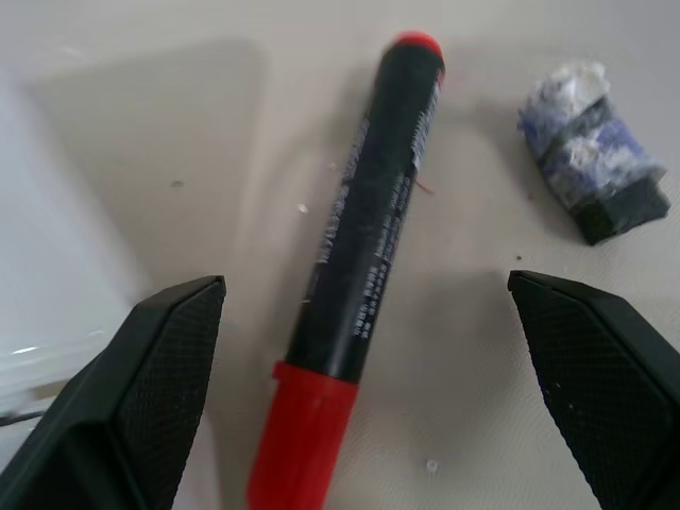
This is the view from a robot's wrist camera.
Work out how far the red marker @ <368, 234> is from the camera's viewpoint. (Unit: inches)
3.8 inches.
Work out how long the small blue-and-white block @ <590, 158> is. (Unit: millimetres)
42 millimetres.
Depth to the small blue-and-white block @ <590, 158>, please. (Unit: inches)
3.8 inches.
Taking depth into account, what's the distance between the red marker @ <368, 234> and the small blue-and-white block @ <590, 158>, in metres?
0.056 metres.
